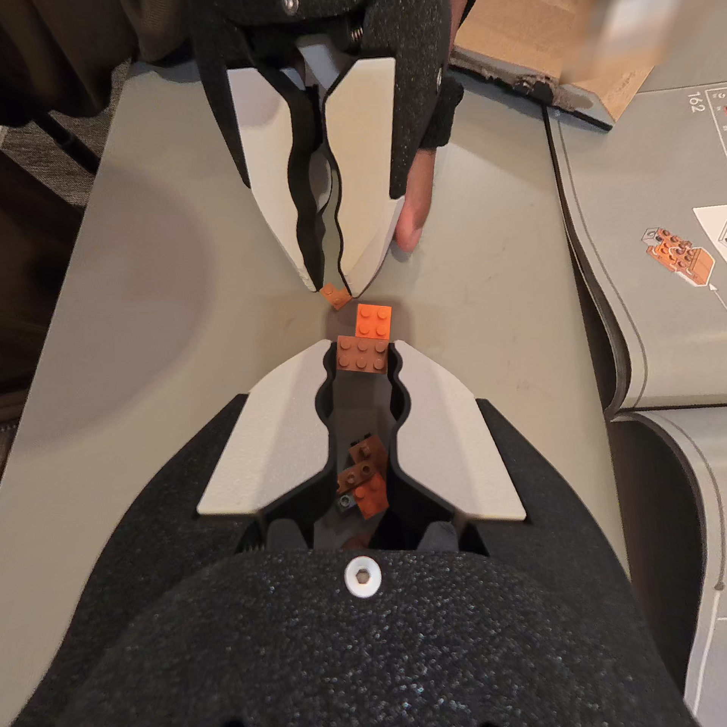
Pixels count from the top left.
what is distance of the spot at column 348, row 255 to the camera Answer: 14.2 cm
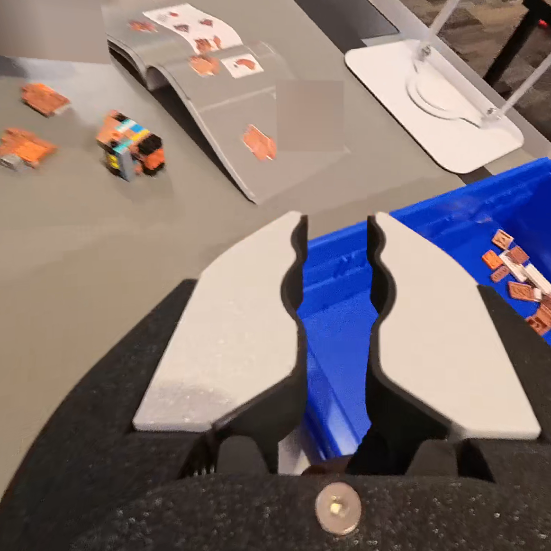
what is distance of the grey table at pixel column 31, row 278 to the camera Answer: 29.2 cm
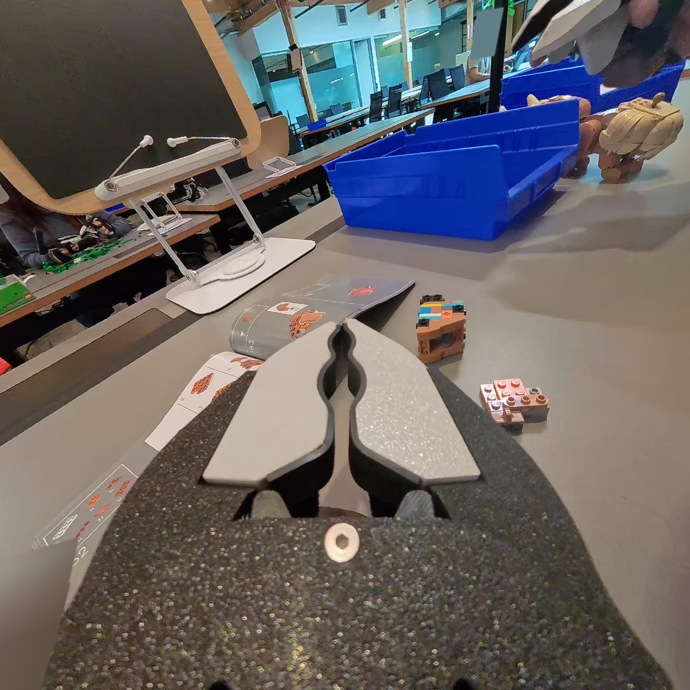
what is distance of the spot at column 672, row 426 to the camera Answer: 15.4 cm
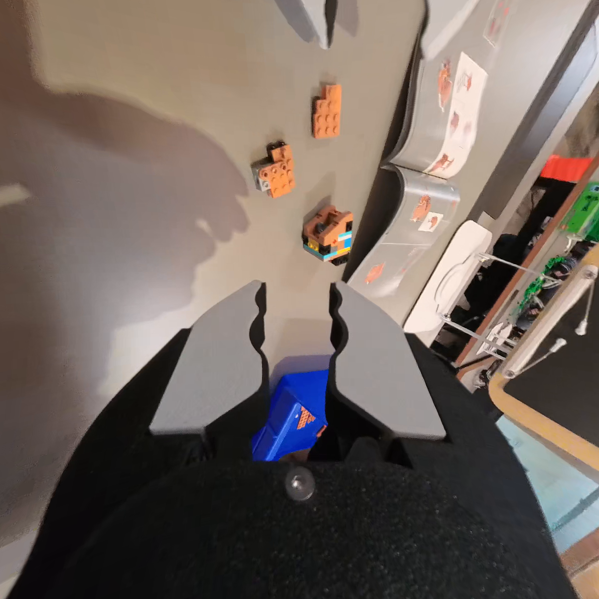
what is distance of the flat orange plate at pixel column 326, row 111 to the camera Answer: 20.1 cm
